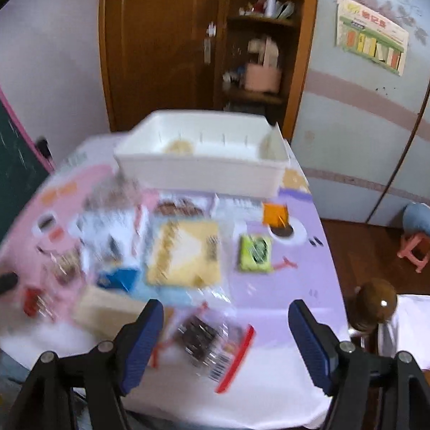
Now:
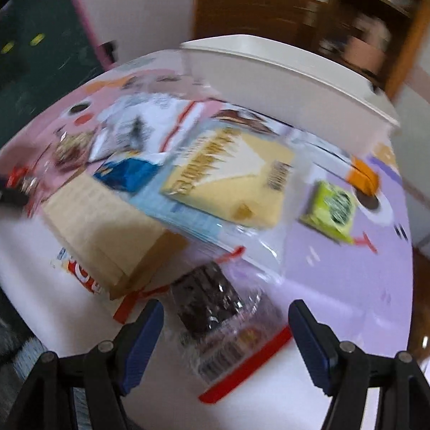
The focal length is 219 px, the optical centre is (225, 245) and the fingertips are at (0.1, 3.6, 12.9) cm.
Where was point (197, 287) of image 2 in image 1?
[190, 332]
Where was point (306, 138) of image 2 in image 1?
[225, 203]
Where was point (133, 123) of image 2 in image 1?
[109, 243]
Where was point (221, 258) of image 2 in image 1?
[196, 311]
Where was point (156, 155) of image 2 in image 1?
[132, 260]
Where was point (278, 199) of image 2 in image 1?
[216, 264]
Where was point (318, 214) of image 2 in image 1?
[245, 262]
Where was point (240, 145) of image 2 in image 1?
[182, 234]
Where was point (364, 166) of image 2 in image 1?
[273, 206]
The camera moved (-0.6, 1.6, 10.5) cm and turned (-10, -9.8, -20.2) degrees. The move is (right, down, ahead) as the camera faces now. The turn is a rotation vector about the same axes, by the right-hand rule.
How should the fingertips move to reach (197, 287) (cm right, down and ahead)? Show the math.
Same point in image 1: (190, 332)
Lens distortion: too large to triangulate
Estimated depth: about 12.9 cm
Right of the camera = (x - centre x) * depth / focal length = (197 - 225) * 12.9 / 219 = -1.6 cm
Down from the camera = (y - centre y) * depth / focal length = (287 - 245) * 12.9 / 219 = 2.5 cm
From the fingertips = (right, down, depth) - fingertips = (-1.6, 2.5, 12.9) - (0.1, 3.6, 12.9) = (-1.7, -1.1, 0.0) cm
Between the fingers? maybe
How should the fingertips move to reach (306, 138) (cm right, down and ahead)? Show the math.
Same point in image 1: (225, 203)
Lens distortion: too large to triangulate
Estimated depth: about 22.2 cm
Right of the camera: about 9.5 cm
Down from the camera: about -12.5 cm
From the fingertips = (right, down, depth) - fingertips = (9.5, -12.5, 22.2) - (0.1, 3.6, 12.9) = (9.4, -16.1, 9.3) cm
Between the fingers? no
